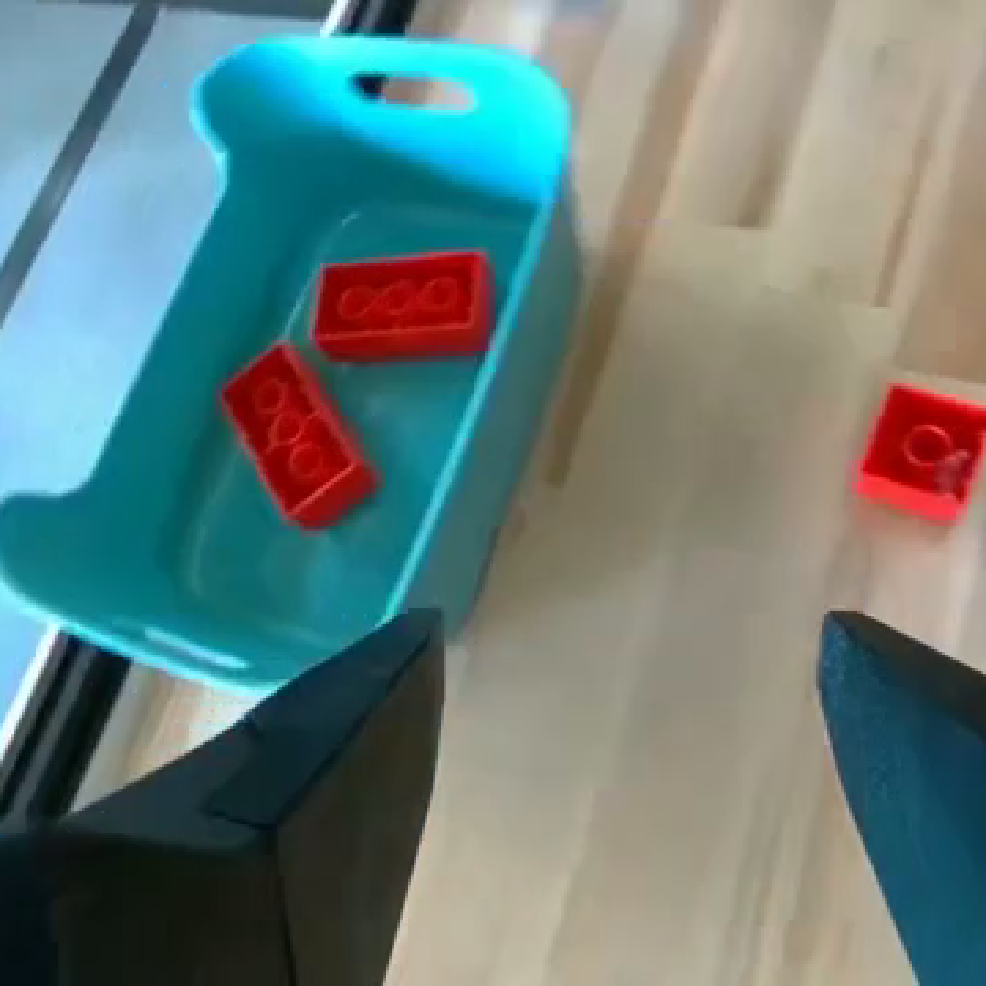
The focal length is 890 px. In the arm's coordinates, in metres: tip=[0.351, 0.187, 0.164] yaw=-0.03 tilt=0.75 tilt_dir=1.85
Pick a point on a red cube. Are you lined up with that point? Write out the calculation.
Red cube: pixel (918, 475)
Spot straight below the gripper: (759, 759)
Error right in the picture ≈ 0.054 m
Error up in the picture ≈ 0.078 m
Picture right, in the arm's axes = (cos(yaw), sin(yaw)) = (cos(-0.03), sin(-0.03)) = (1.000, -0.030)
Picture up, in the arm's axes = (-sin(yaw), cos(yaw)) = (0.030, 1.000)
Move = error right · picture right + error up · picture up = 0.054 · (1.000, -0.030) + 0.078 · (0.030, 1.000) = (0.056, 0.076) m
New position = tip + move = (0.351, 0.187) + (0.056, 0.076) = (0.407, 0.263) m
Distance to move = √(0.056² + 0.076²) = 0.094 m
Lined up (within 0.02 m)? 0.094 ≥ 0.02, so no
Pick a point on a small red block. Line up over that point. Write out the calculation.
Small red block: pixel (316, 469)
Spot straight below the gripper: (759, 759)
Error right in the picture ≈ -0.140 m
Error up in the picture ≈ 0.097 m
Picture right, in the arm's axes = (cos(yaw), sin(yaw)) = (cos(-0.03), sin(-0.03)) = (1.000, -0.030)
Picture up, in the arm's axes = (-sin(yaw), cos(yaw)) = (0.030, 1.000)
Move = error right · picture right + error up · picture up = -0.140 · (1.000, -0.030) + 0.097 · (0.030, 1.000) = (-0.137, 0.101) m
New position = tip + move = (0.351, 0.187) + (-0.137, 0.101) = (0.214, 0.288) m
Distance to move = √((-0.137)² + 0.101²) = 0.170 m
Already lined up (within 0.02 m)? 0.170 ≥ 0.02, so no
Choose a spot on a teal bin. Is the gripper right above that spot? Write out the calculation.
Teal bin: pixel (157, 560)
Spot straight below the gripper: (759, 759)
Error right in the picture ≈ -0.205 m
Error up in the picture ≈ 0.071 m
Picture right, in the arm's axes = (cos(yaw), sin(yaw)) = (cos(-0.03), sin(-0.03)) = (1.000, -0.030)
Picture up, in the arm's axes = (-sin(yaw), cos(yaw)) = (0.030, 1.000)
Move = error right · picture right + error up · picture up = -0.205 · (1.000, -0.030) + 0.071 · (0.030, 1.000) = (-0.203, 0.077) m
New position = tip + move = (0.351, 0.187) + (-0.203, 0.077) = (0.148, 0.264) m
Distance to move = √((-0.203)² + 0.077²) = 0.217 m
Lined up (within 0.02 m)? 0.217 ≥ 0.02, so no
